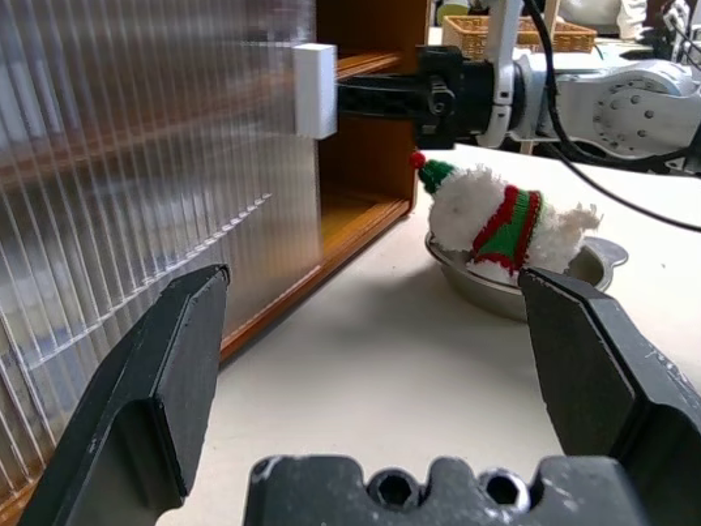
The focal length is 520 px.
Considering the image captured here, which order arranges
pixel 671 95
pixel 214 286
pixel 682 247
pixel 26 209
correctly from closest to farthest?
pixel 214 286 < pixel 26 209 < pixel 671 95 < pixel 682 247

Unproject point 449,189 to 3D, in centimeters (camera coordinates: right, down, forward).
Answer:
(7.7, -5.7, 40.1)

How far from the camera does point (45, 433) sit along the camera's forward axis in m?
0.245

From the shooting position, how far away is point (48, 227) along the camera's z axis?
0.715 feet

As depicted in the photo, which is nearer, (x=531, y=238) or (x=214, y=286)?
(x=214, y=286)

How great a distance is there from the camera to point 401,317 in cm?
38.7

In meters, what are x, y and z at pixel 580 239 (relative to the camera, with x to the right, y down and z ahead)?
(0.172, -0.018, 0.386)

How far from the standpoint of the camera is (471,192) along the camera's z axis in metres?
0.393

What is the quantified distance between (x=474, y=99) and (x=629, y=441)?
323 mm

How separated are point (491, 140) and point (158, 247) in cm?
24.3

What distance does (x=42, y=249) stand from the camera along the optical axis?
21.9 cm

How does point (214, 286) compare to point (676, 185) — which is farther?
point (676, 185)

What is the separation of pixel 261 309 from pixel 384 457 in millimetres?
141

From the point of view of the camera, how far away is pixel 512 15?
335mm

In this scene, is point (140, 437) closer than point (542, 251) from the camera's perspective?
Yes

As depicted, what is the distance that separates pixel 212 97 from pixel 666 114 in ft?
0.901

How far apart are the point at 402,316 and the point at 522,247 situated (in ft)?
0.343

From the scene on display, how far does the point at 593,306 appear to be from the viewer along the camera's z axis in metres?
0.085

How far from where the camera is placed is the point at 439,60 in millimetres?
350

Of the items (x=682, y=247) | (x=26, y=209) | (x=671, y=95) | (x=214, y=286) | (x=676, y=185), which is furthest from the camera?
(x=676, y=185)

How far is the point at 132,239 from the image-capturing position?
0.837 ft

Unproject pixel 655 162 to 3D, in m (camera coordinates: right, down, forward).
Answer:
(0.199, -0.066, 0.334)

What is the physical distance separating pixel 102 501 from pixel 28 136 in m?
0.188
